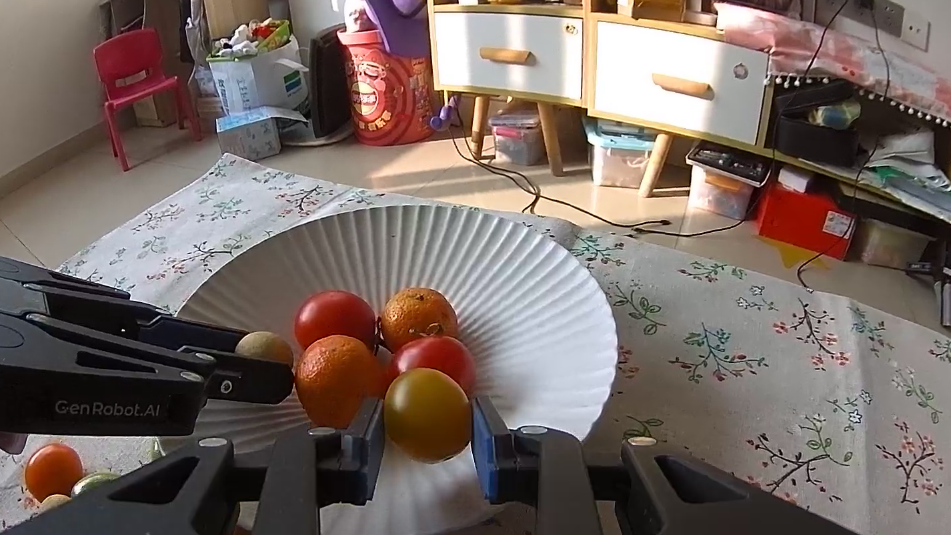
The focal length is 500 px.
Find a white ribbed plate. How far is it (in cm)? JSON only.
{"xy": [535, 317], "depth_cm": 23.1}
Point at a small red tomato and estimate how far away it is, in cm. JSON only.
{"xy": [443, 353], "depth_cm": 19.6}
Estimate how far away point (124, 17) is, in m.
1.742
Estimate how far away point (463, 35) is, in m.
1.024
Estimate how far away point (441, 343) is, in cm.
19.9
